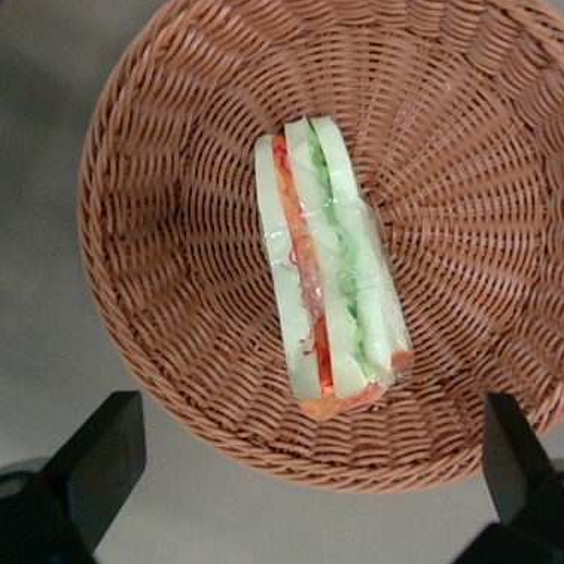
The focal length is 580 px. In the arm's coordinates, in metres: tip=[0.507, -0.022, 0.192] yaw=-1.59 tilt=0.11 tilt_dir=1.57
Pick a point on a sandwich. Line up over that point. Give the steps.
Sandwich: at (328, 276)
Going straight down, the gripper lands at: (353, 306)
Offset right in the picture ≈ -0.012 m
Offset up in the picture ≈ 0.011 m
Picture right, in the arm's axes = (cos(yaw), sin(yaw)) = (cos(-1.59), sin(-1.59)) = (-0.019, -1.000)
Picture up, in the arm's axes = (-sin(yaw), cos(yaw)) = (1.000, -0.019)
Move = offset right * picture right + offset up * picture up = -0.012 * (-0.019, -1.000) + 0.011 * (1.000, -0.019) = (0.011, 0.012) m
Target = tip + move = (0.507, -0.022) + (0.011, 0.012) = (0.518, -0.010) m
Length of the move = sqrt(0.011^2 + 0.012^2) = 0.016 m
Already lined up (within 0.02 m)? 0.016 < 0.02, so yes
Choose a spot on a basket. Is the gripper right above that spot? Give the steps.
Basket: at (536, 149)
Going straight down, the gripper lands at: (353, 306)
Offset right in the picture ≈ 0.092 m
Offset up in the picture ≈ 0.062 m
Picture right, in the arm's axes = (cos(yaw), sin(yaw)) = (cos(-1.59), sin(-1.59)) = (-0.019, -1.000)
Picture up, in the arm's axes = (-sin(yaw), cos(yaw)) = (1.000, -0.019)
Move = offset right * picture right + offset up * picture up = 0.092 * (-0.019, -1.000) + 0.062 * (1.000, -0.019) = (0.060, -0.093) m
Target = tip + move = (0.507, -0.022) + (0.060, -0.093) = (0.567, -0.115) m
Length of the move = sqrt(0.060^2 + (-0.093)^2) = 0.111 m
Lined up (within 0.02 m)? 0.111 >= 0.02, so no
